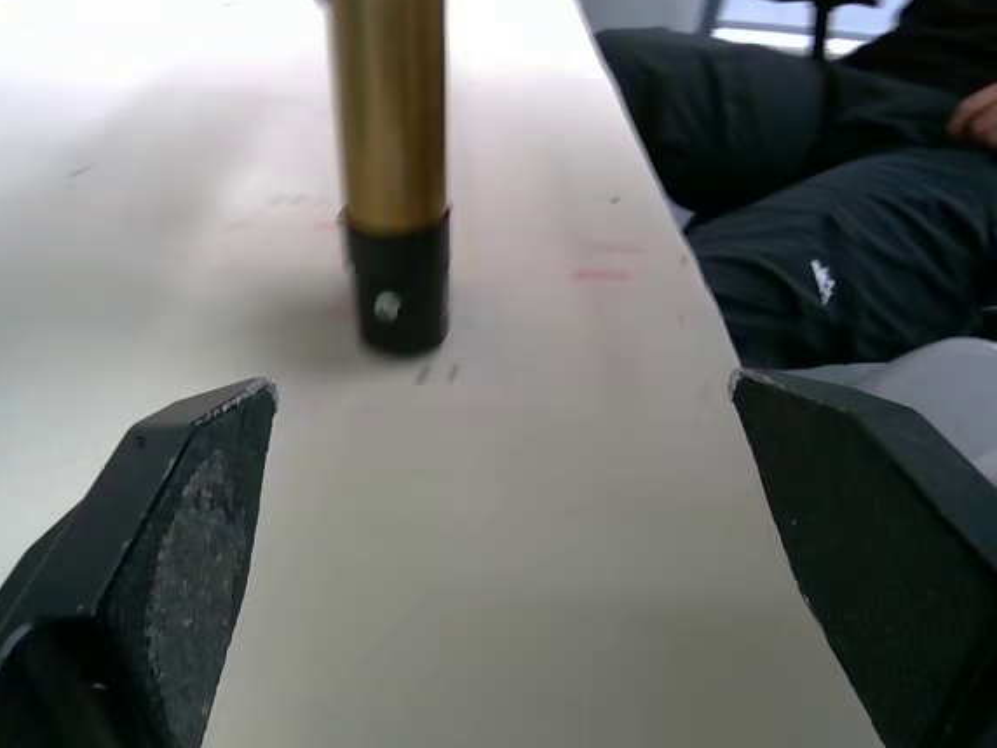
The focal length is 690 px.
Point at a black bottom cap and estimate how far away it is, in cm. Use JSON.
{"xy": [398, 269], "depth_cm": 18.4}
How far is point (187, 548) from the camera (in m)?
0.068
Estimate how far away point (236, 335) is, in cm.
20.4
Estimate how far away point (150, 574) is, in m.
0.061
